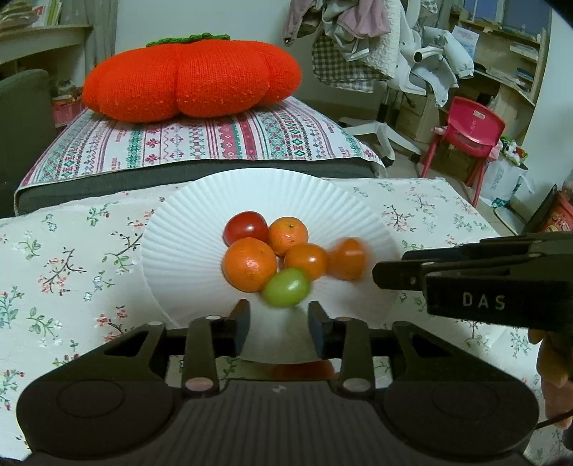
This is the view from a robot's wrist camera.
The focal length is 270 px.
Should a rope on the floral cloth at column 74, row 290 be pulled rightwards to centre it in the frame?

yes

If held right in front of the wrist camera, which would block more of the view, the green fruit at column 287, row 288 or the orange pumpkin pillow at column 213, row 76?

the orange pumpkin pillow

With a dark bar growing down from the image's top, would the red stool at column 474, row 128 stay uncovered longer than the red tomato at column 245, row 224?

no

